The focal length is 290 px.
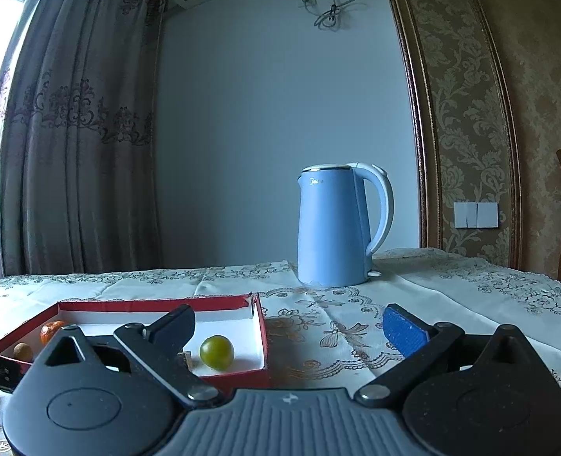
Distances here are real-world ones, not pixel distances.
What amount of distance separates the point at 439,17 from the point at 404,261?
3.195 ft

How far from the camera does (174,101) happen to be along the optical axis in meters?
1.333

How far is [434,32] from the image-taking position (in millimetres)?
820

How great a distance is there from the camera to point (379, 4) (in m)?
0.958

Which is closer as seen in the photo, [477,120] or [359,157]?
[477,120]

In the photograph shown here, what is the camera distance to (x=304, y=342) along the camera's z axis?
316 millimetres

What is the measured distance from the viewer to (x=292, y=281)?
57.2cm

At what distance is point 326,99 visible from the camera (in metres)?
1.108

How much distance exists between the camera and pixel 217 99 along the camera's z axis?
4.151 feet

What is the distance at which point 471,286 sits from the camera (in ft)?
1.419

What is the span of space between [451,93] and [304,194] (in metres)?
0.749

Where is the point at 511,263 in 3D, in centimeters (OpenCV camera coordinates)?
(82.1, 12.2, 80.2)

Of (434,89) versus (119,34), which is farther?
(119,34)

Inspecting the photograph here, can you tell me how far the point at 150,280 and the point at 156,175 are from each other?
0.939 metres

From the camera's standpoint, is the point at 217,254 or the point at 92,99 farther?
the point at 217,254

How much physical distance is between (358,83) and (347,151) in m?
0.292

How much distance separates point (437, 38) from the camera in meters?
0.821

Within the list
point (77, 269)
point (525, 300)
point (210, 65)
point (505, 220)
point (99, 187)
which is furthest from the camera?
point (210, 65)

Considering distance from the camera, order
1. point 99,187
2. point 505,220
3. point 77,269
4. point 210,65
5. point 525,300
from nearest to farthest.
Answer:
point 525,300 < point 505,220 < point 77,269 < point 99,187 < point 210,65

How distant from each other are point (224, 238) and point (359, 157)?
2.226 ft

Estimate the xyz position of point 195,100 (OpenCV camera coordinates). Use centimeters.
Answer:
(-41.6, -62.6, 129.9)

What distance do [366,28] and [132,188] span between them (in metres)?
1.283

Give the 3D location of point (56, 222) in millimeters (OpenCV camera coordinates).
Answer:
(-800, -27, 823)
